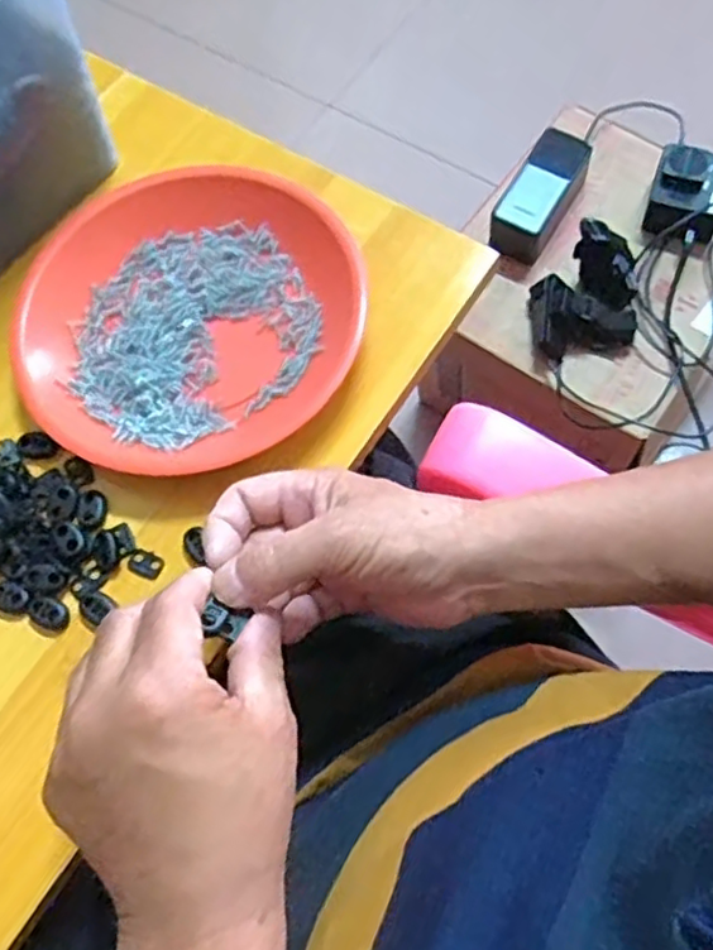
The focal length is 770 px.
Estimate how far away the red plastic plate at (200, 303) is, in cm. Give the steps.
Endpoints: (11, 323), (366, 323)
Actual size: about 20.2 cm
Apparent size = 366 - 11 = 355 px
Depth = focal length * actual size / apparent size = 770 * 20.2 / 355 = 43.8 cm
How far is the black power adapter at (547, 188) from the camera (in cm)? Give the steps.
Endpoints: (574, 136), (502, 256)
Actual size: about 14.0 cm
Apparent size = sqrt((574 - 502)^2 + (256 - 136)^2) = 140 px
Depth = focal length * actual size / apparent size = 770 * 14.0 / 140 = 77.0 cm
